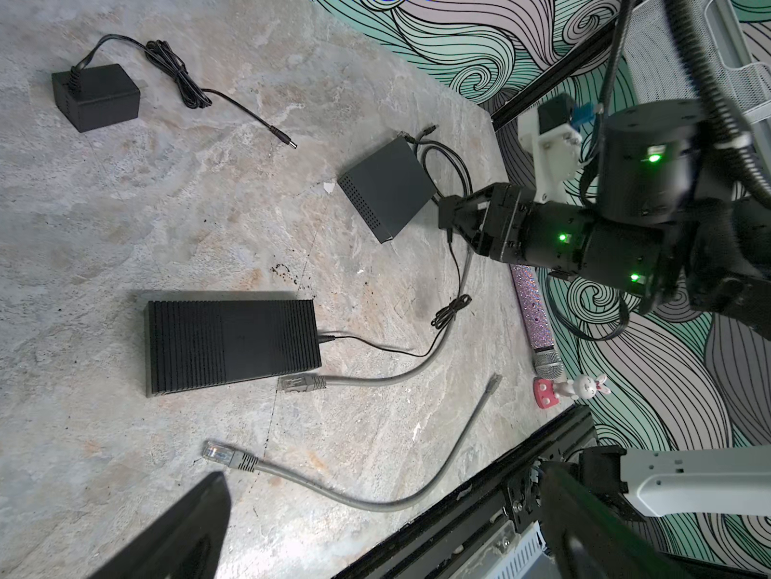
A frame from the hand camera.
Is the plug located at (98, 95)'s pixel x-coordinate less than half the image width?
(a) no (b) yes
(b)
In a 1x2 grid whose cells are indexed by decreasing x, which cell contains the narrow black ribbed box located at (214, 342), column 0 or column 1?
(a) column 0 (b) column 1
(b)
